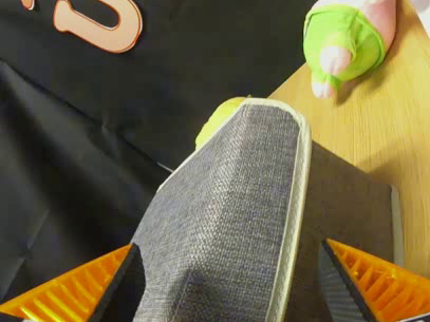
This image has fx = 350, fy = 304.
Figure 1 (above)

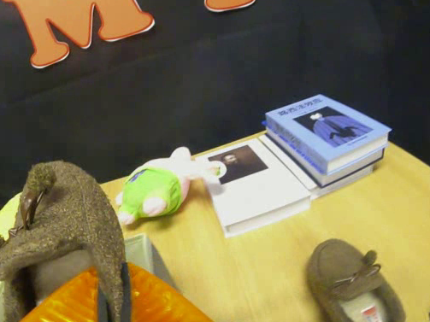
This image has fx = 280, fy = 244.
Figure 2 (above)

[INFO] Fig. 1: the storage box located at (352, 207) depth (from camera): 24.1cm.
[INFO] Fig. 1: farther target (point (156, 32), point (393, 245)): Point (156, 32).
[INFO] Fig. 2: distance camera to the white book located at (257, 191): 52.0cm.
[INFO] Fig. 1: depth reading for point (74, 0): 83.5cm.
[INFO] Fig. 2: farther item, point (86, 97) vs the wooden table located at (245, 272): Point (86, 97).
